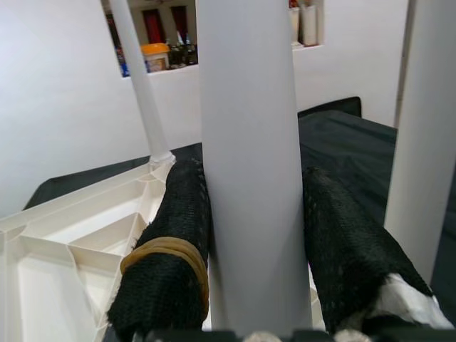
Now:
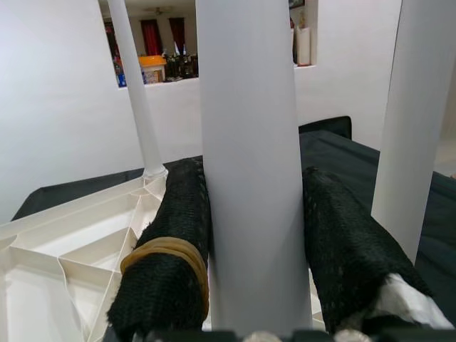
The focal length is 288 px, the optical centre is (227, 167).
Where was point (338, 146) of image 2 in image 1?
[348, 125]
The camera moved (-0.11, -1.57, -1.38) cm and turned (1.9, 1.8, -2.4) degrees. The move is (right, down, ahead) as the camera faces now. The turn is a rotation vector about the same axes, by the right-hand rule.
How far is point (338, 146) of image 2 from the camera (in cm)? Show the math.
In image 1: (348, 125)
Lens distortion: small
With the camera's turn undone = (348, 125) rotated by (-1.9, -1.8, 2.4) degrees = (338, 140)
Parallax in y = 140 - 146 = -6 px, too small to triangulate
Estimated depth ≈ 86.1 cm
